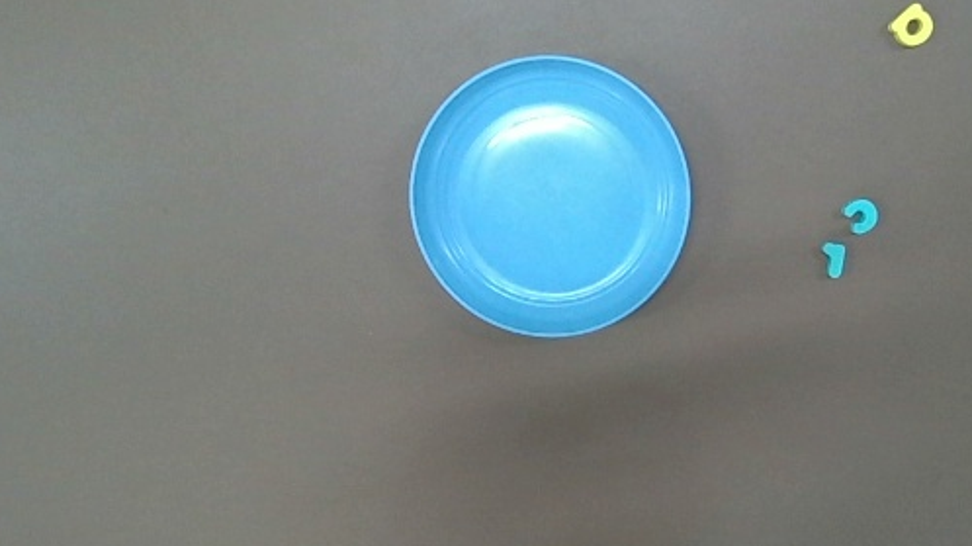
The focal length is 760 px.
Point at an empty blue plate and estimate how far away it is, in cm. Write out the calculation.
Pixel: (550, 194)
Opposite edges: (409, 196), (691, 196)
Size in pixels = 691 − 409 = 282 px
Real size ≈ 19.9 cm
Depth = focal length × real size / size in pixels = 760 × 19.9 / 282 = 53.6 cm
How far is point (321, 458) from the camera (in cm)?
60.1
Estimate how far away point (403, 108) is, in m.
0.545
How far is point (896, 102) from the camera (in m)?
0.539
